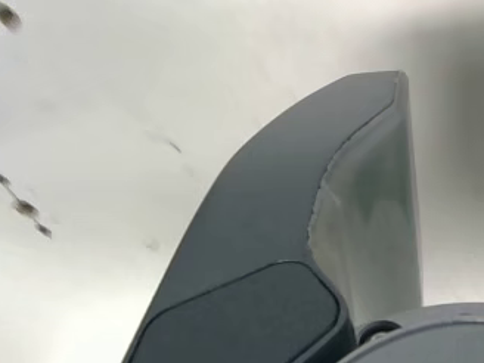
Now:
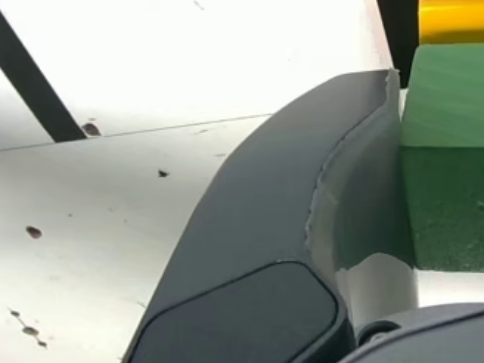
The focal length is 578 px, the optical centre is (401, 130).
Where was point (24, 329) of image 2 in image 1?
[17, 206]
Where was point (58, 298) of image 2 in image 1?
[55, 145]
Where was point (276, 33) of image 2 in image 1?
out of view
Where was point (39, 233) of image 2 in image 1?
[13, 19]
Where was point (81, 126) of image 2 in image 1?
out of view
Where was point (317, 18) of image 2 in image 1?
out of view
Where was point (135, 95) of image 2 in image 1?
out of view
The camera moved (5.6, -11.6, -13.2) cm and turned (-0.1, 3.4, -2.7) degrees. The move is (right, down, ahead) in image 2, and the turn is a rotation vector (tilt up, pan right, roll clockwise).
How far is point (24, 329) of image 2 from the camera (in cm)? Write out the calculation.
Same point in image 1: (17, 206)
Lens distortion: too large to triangulate
Depth by eye ≈ 41.8 cm
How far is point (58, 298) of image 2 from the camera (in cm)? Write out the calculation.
Same point in image 1: (55, 145)
Lens distortion: small
Corrected for the turn = (55, 145) rotated by (0.1, -3.4, 2.7) degrees = (6, 127)
Shift in y = 127 - 298 = -171 px
Pixels from centre = 127 - 130 = -3 px
Depth = (focal length · move down - pixels from centre · move ahead) / shift = (578 · (-11.6) - (-3) · (-13.2)) / (-171) = (-6704.8 - 39.6) / (-171) = -6744.4 / (-171) = 39.4 cm
